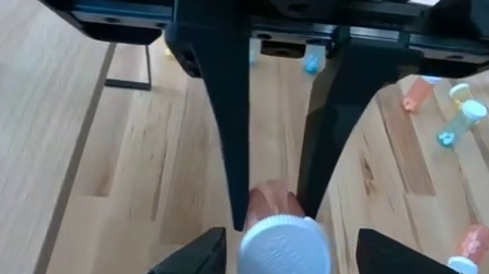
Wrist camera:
- lateral gap to the white ribbed cap at x=474, y=109 (centimeters; use signs: + is right): 23.0
